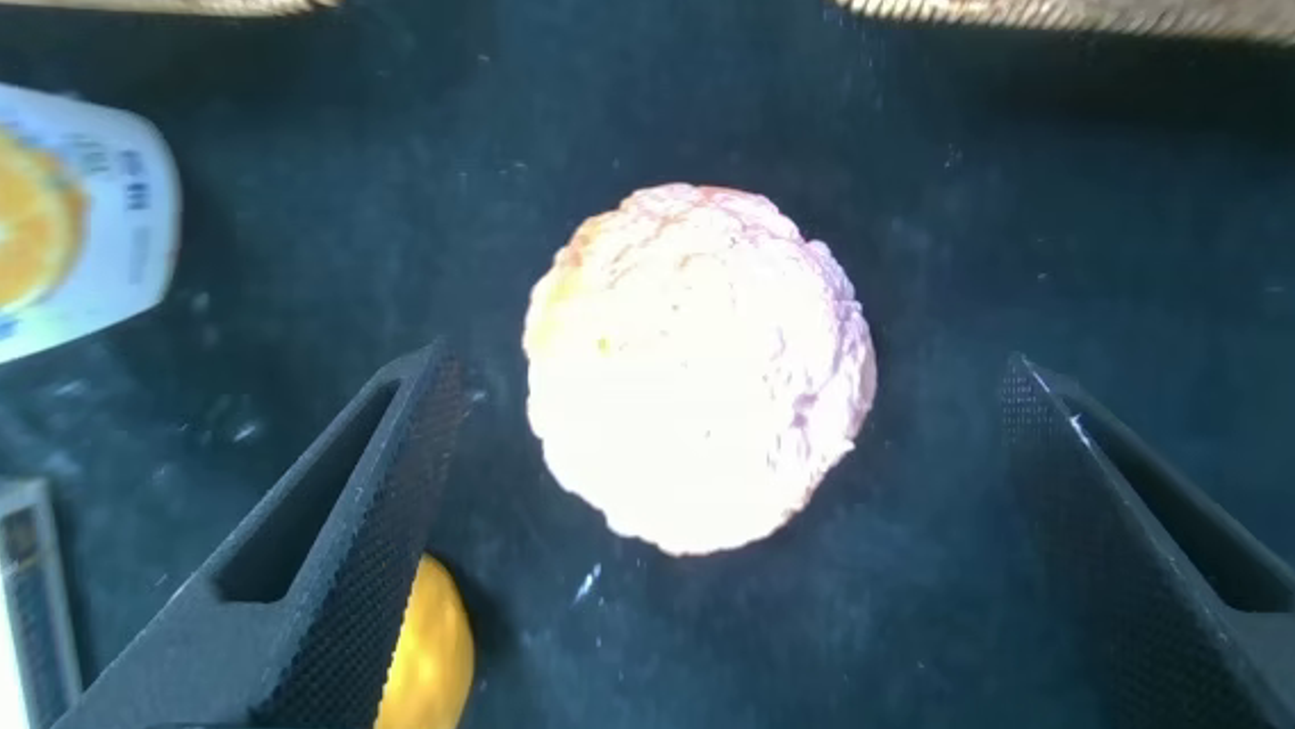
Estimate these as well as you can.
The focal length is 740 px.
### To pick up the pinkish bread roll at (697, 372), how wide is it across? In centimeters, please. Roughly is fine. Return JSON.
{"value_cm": 7}

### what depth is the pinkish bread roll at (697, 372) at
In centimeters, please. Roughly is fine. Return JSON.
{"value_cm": 13}

